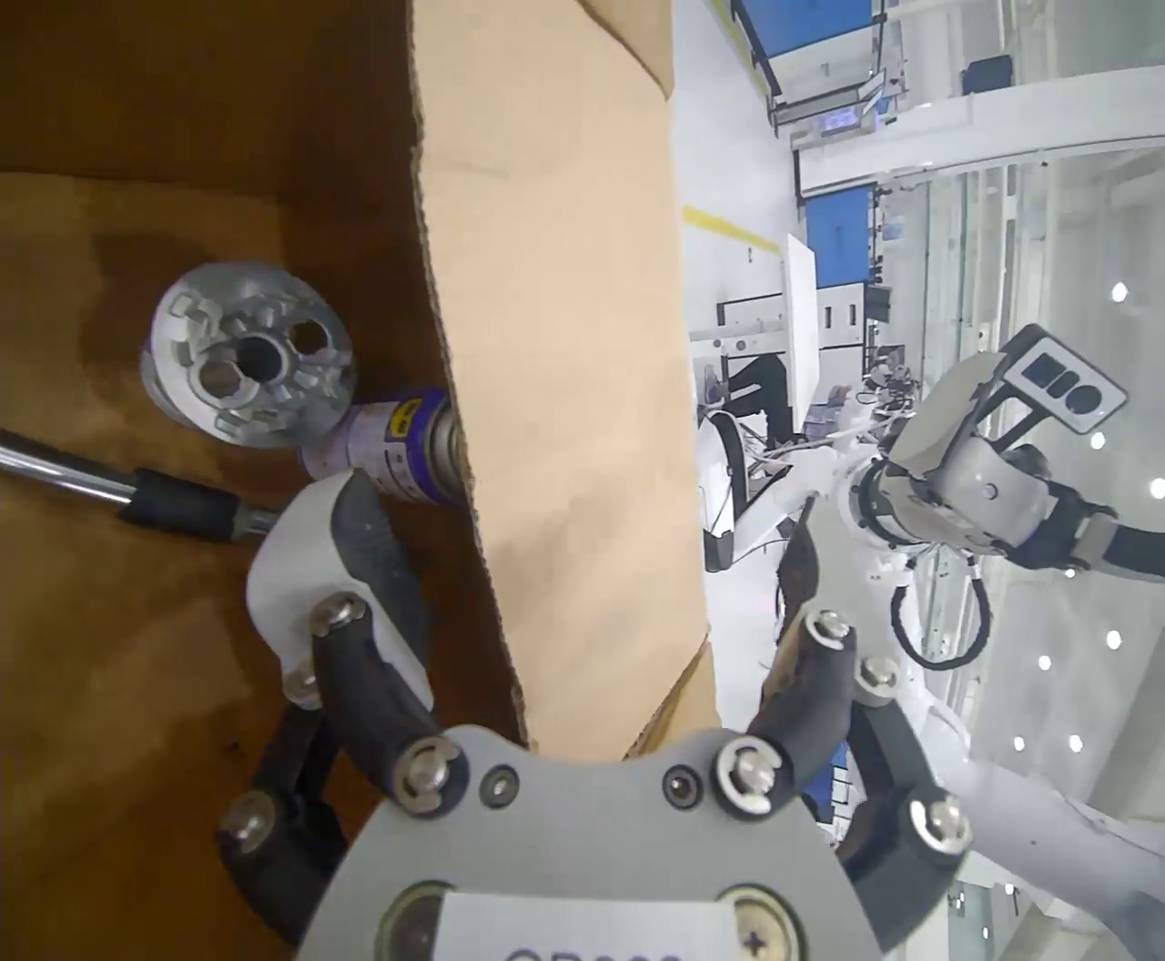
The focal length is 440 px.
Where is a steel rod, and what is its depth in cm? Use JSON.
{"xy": [126, 490], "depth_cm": 13.5}
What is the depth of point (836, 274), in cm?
528.2
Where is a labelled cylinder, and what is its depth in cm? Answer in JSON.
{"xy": [401, 440], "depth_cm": 15.6}
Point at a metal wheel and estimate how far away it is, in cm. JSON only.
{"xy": [245, 355], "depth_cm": 13.3}
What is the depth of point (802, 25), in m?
2.951
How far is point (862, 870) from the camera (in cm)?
5.7
